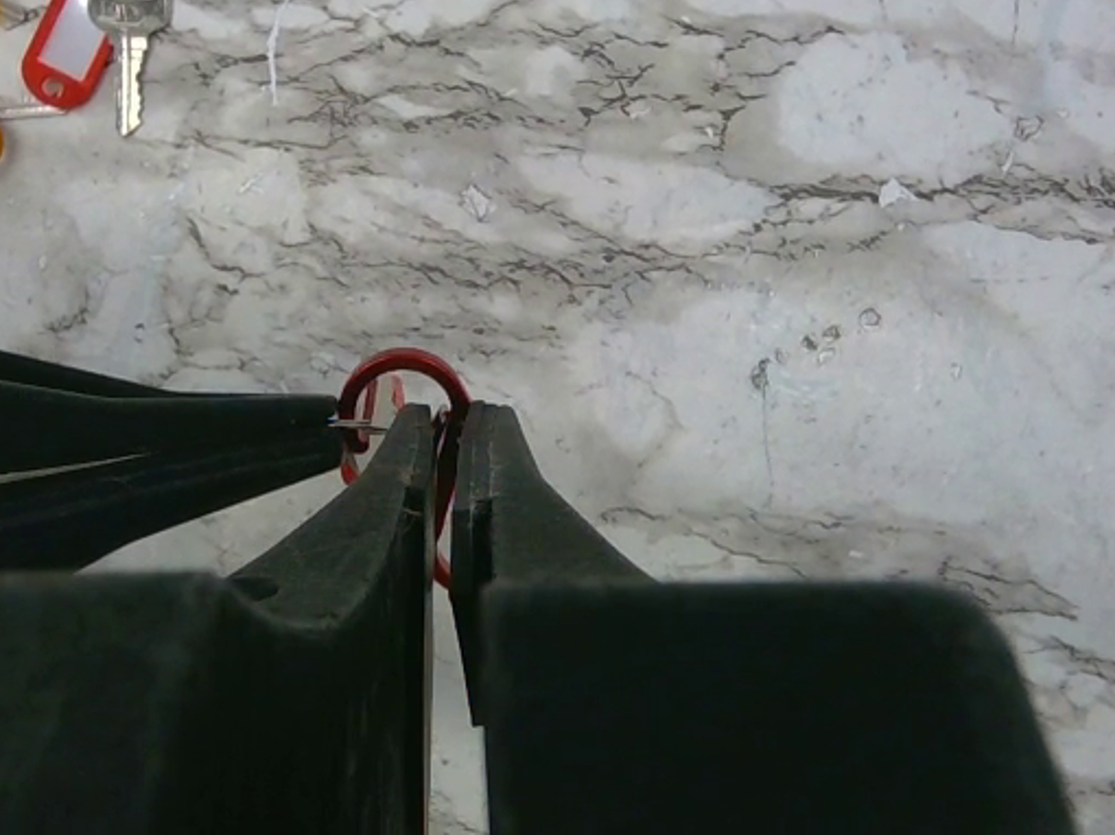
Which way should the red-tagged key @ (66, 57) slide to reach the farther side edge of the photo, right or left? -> right
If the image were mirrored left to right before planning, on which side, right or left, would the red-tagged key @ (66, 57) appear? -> right
